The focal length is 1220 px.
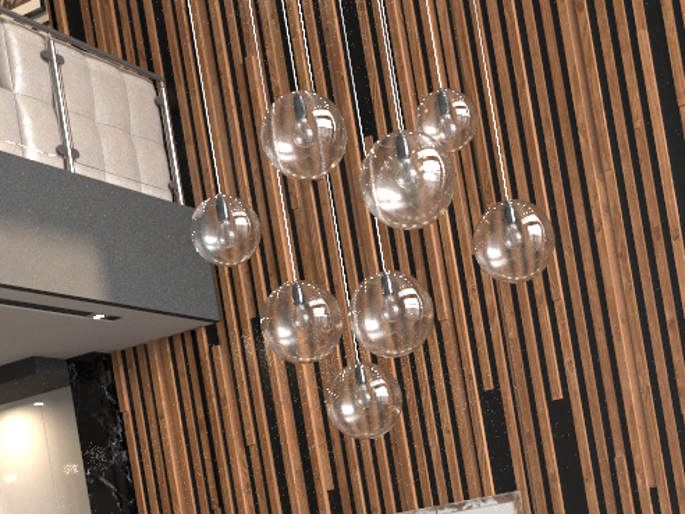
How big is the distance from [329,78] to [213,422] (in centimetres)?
187

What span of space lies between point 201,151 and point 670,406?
2.92 meters

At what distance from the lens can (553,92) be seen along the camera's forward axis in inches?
234

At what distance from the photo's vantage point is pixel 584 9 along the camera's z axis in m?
5.89

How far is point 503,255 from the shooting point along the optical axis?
3547 millimetres

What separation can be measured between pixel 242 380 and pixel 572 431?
186cm

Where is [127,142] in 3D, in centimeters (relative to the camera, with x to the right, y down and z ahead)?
(-108, -55, 659)

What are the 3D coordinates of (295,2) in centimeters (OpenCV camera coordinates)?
(-23, -126, 672)

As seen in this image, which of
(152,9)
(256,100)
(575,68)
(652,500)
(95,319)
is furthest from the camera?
(152,9)

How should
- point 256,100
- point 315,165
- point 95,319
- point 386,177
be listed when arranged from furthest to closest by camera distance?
point 256,100 → point 95,319 → point 315,165 → point 386,177

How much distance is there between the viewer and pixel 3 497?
745 centimetres

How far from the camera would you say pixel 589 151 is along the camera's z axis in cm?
577

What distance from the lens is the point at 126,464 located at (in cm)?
691

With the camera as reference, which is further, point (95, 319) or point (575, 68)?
point (95, 319)

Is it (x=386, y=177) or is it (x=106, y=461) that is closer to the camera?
(x=386, y=177)

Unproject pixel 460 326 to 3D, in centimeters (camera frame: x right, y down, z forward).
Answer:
(57, 33, 598)

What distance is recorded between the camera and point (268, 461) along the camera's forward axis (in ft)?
21.1

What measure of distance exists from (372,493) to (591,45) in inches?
92.5

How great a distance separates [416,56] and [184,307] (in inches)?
66.9

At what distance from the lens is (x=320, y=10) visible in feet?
21.8

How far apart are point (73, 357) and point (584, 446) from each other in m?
3.02

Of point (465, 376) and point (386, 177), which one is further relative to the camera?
point (465, 376)

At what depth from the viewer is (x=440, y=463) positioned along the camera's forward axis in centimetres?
594
